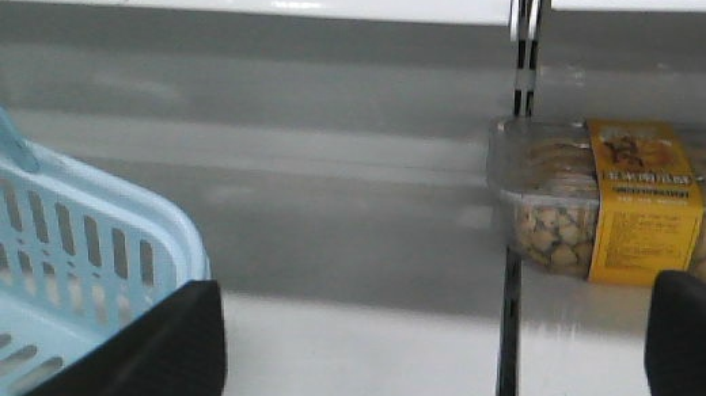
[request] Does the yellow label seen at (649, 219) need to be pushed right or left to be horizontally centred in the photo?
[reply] Left.
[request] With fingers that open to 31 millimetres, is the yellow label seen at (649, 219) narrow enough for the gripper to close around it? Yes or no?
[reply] No.
